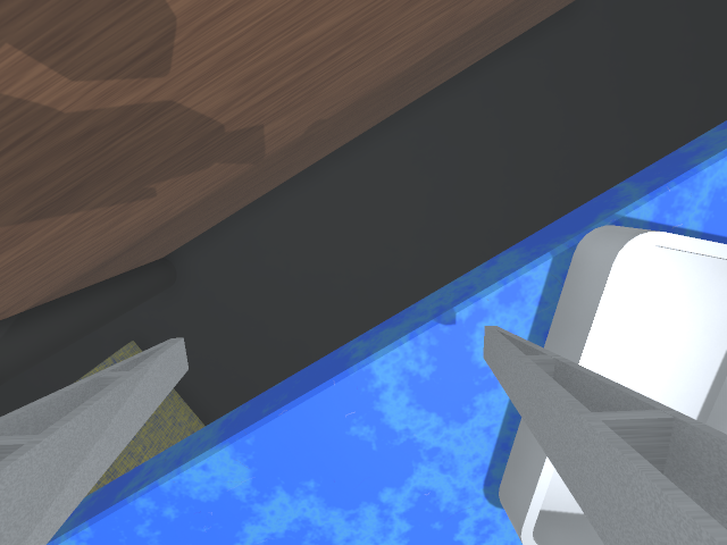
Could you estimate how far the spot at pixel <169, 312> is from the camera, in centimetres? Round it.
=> 95
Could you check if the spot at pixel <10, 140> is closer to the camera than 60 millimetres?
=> no
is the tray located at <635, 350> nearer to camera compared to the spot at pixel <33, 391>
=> yes
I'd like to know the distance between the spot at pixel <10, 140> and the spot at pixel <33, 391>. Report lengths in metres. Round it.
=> 1.19
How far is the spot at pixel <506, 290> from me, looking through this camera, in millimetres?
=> 145
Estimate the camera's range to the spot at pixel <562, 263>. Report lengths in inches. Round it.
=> 6
